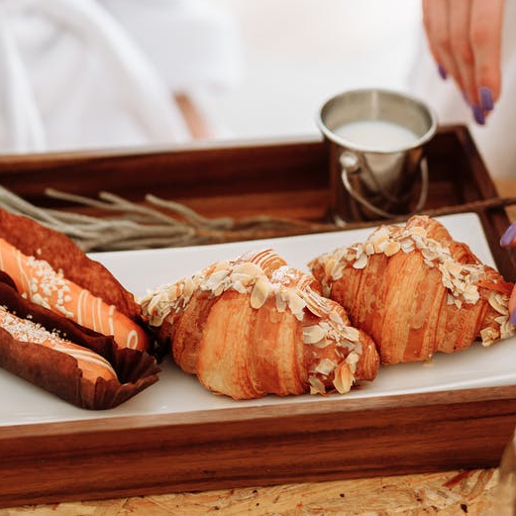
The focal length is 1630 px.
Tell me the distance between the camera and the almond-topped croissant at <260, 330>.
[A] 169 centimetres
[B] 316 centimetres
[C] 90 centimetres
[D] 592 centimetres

[C]

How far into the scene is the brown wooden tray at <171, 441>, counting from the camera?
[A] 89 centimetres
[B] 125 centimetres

[A]

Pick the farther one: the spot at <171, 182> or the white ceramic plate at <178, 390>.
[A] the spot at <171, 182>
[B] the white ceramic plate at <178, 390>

[A]

